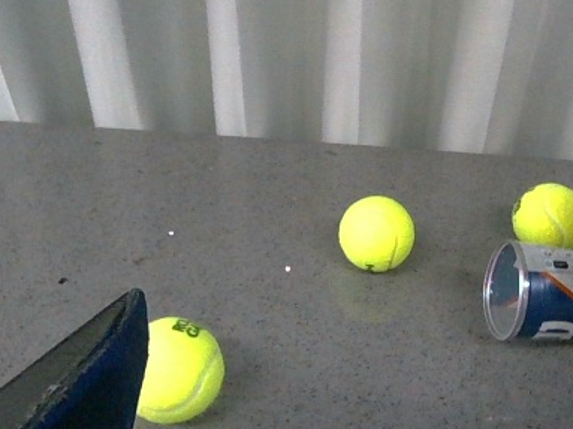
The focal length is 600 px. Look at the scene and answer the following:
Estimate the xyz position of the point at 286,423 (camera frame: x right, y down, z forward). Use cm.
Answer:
(0.1, 13.9, 40.5)

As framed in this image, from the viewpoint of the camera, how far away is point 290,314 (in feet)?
1.610

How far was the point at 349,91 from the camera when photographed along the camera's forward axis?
70.3 cm

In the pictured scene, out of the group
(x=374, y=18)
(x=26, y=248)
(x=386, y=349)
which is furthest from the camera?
(x=374, y=18)

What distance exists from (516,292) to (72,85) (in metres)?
0.606

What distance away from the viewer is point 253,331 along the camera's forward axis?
0.476 metres

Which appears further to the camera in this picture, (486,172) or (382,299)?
(486,172)

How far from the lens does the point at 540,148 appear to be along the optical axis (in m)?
0.729

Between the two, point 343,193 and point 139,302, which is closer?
point 139,302

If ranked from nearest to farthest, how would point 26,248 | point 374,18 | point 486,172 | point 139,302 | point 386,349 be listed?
point 139,302
point 386,349
point 26,248
point 374,18
point 486,172

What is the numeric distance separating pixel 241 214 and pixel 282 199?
0.166ft

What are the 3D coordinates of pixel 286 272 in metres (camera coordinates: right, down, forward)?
(0.001, 0.051, 0.534)

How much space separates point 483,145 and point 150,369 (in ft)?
1.670

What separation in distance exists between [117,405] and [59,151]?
67.7 centimetres

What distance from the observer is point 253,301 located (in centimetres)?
50.4

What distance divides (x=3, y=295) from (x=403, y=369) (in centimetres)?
32.8

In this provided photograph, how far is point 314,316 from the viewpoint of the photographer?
489 millimetres

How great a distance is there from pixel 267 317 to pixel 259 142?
0.312m

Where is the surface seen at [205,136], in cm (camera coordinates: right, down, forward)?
(-10.0, -9.8, 75.5)

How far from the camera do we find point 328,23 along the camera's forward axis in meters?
0.659

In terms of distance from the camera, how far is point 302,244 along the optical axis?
57.0cm

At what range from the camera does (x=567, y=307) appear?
0.385 metres
